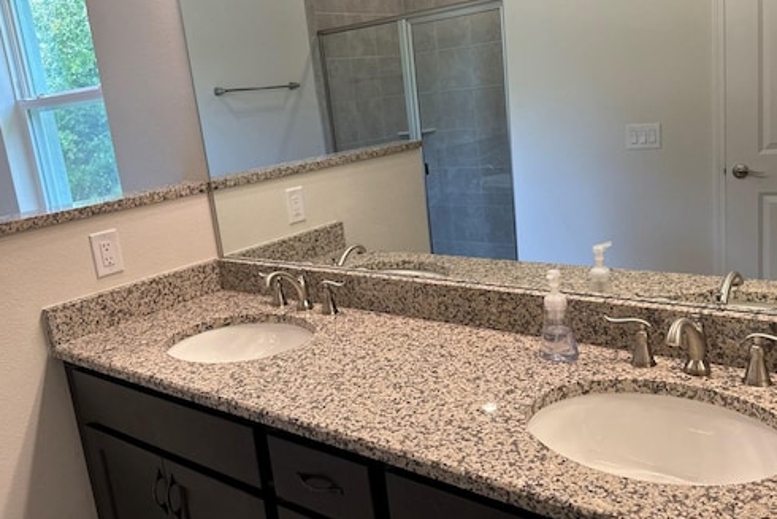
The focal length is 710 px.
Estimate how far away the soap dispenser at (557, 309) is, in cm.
137.4
